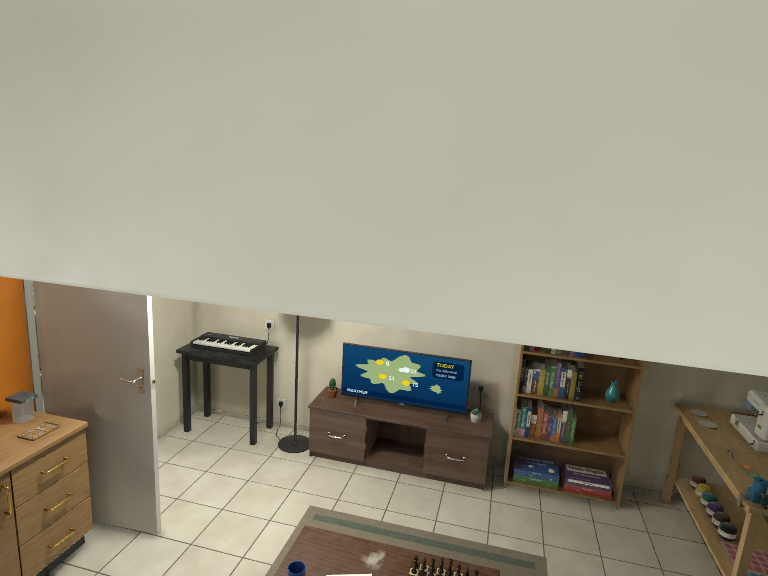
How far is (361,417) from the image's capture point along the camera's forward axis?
386.2 cm

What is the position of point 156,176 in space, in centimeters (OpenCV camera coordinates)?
(-13.1, -6.4, 29.5)

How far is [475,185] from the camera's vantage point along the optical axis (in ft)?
0.828

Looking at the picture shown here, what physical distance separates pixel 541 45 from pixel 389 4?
7.5 cm

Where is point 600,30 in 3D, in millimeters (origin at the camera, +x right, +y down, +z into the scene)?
(96, -114, 226)

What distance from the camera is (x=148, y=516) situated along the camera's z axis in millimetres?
3101

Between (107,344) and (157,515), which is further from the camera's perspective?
(157,515)

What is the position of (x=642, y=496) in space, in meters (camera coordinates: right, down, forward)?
(1.929, 1.556, 3.815)

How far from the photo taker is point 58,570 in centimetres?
281.6

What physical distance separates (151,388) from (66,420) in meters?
0.470

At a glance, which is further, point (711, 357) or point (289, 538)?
point (289, 538)

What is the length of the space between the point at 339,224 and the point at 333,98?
64 millimetres

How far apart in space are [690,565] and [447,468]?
1.595 metres

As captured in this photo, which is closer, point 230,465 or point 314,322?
point 230,465

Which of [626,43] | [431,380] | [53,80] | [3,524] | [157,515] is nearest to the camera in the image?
[626,43]

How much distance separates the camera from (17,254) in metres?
0.332

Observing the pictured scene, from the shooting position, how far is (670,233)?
0.235m

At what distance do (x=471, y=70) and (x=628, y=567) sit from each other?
366.2cm

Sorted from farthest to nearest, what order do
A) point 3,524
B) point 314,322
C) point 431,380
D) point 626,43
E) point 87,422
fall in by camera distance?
point 314,322, point 431,380, point 87,422, point 3,524, point 626,43

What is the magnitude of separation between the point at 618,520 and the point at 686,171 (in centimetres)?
397.3

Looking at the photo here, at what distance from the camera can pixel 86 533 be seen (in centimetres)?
310.4

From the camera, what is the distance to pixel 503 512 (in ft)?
11.598

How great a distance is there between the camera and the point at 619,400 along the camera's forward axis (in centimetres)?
363.7
